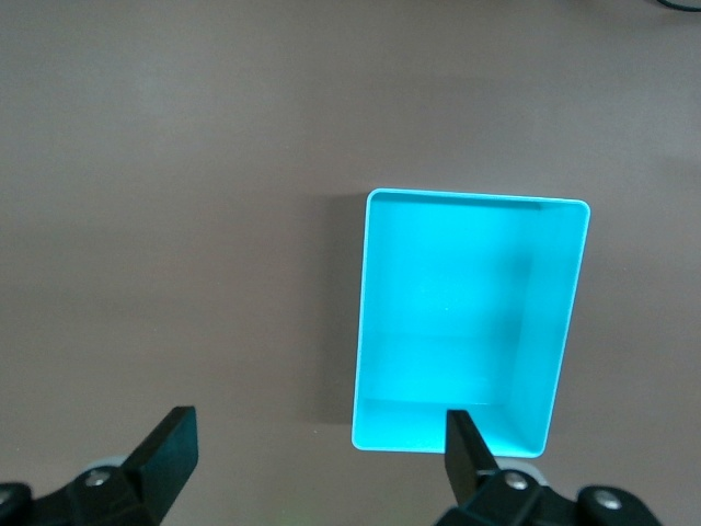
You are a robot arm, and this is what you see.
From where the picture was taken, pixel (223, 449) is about 63 centimetres away.
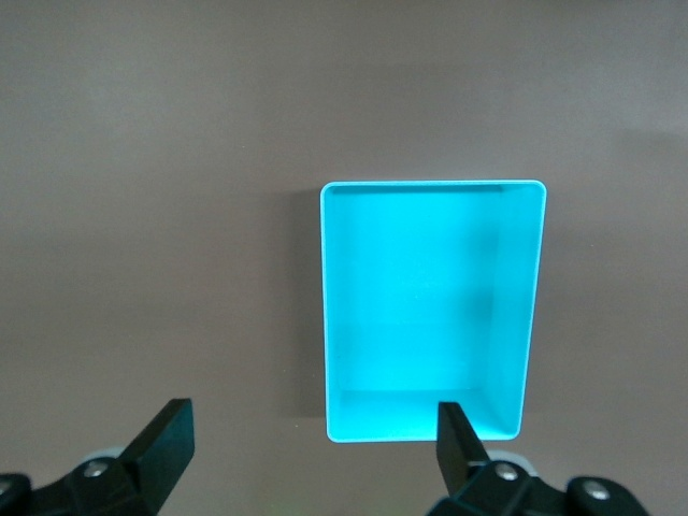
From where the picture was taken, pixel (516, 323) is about 51 centimetres away.
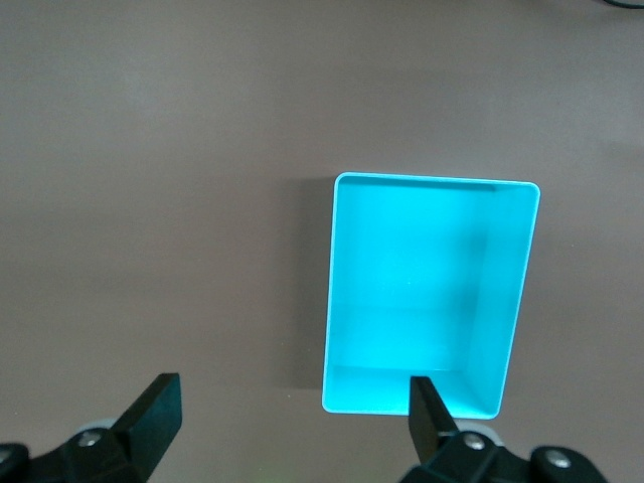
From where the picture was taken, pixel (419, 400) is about 13 centimetres away.
